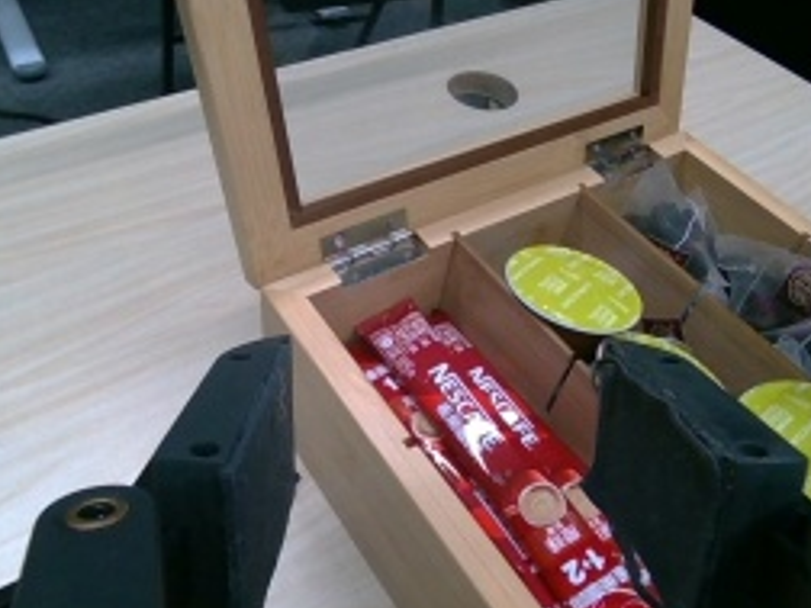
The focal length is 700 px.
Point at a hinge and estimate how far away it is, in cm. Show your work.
Location: (368, 249)
Opposite edges: (362, 222), (381, 269)
Size in pixels = sqrt((381 - 362)^2 + (269 - 222)^2) = 51 px
True size ≈ 2.0 cm
Depth = focal length * true size / size in pixels = 700 * 2.0 / 51 = 27.5 cm
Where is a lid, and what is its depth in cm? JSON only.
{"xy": [442, 114], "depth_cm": 27.5}
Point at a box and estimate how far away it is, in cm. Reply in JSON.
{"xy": [410, 146], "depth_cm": 27.1}
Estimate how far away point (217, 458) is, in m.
0.074
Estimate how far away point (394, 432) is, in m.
0.215
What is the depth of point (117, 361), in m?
0.311
